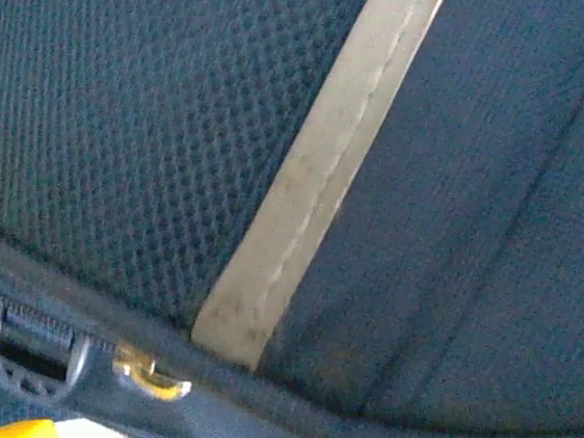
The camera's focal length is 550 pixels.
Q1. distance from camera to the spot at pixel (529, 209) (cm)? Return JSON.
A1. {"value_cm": 8.4}

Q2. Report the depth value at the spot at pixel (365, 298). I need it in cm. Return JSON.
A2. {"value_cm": 8.2}

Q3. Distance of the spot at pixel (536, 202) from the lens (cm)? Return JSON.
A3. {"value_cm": 8.4}

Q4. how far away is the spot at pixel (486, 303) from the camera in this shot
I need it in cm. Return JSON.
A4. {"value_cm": 8.2}

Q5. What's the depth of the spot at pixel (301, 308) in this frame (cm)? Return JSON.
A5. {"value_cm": 8.1}

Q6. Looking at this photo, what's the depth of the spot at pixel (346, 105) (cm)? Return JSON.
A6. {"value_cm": 8.8}

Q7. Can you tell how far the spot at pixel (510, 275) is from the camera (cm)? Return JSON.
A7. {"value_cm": 8.2}

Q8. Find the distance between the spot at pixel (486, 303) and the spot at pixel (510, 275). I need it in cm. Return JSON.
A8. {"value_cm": 0.5}

